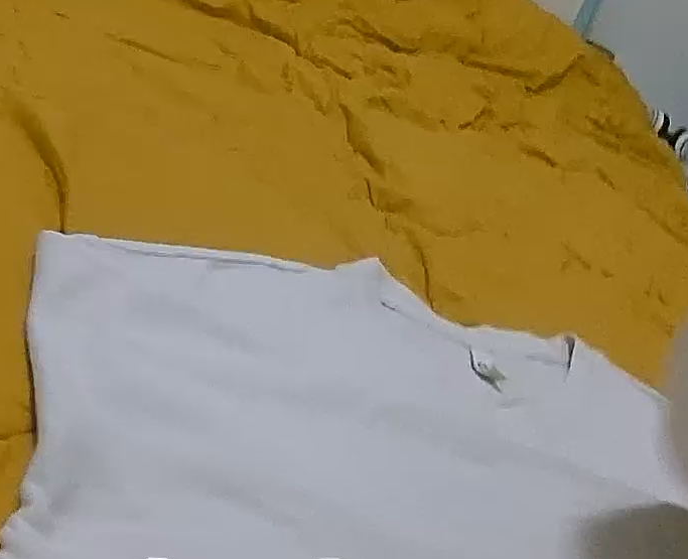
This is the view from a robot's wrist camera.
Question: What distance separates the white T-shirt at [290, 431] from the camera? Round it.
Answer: Around 13 inches

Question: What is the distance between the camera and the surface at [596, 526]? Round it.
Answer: Around 15 inches

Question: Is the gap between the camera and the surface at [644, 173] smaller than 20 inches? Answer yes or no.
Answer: No

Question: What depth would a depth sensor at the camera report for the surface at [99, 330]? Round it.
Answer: Around 13 inches

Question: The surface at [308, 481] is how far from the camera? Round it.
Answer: Around 12 inches

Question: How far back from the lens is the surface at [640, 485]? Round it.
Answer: Around 17 inches

